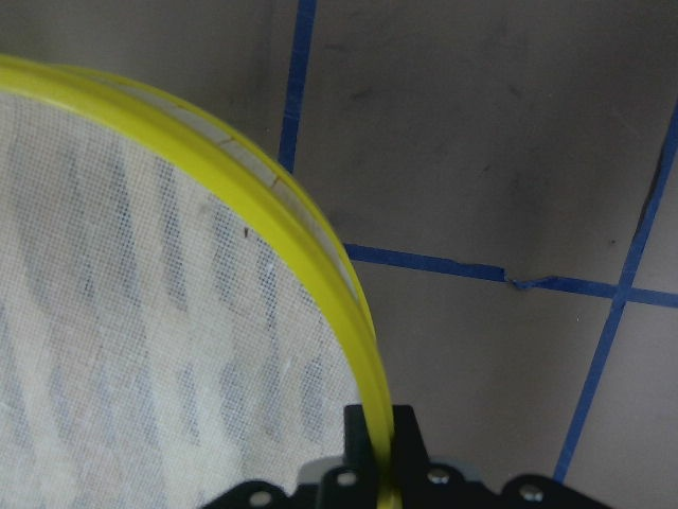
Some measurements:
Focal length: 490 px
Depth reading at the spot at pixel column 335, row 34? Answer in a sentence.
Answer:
In camera coordinates, the spot at pixel column 335, row 34 has a depth of 281 millimetres.
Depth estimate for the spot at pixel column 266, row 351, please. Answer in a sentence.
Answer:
From the lens, the spot at pixel column 266, row 351 is about 154 millimetres away.
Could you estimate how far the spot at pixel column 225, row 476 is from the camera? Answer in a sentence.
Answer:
The spot at pixel column 225, row 476 has a depth from the camera of 169 millimetres.
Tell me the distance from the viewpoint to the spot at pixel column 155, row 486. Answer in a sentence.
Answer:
Measured from the camera, the spot at pixel column 155, row 486 is 172 millimetres away.
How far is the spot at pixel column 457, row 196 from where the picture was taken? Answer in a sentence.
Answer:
The spot at pixel column 457, row 196 is at a depth of 309 millimetres.
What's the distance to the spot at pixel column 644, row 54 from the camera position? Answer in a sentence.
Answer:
Looking through the camera, the spot at pixel column 644, row 54 is about 290 millimetres away.
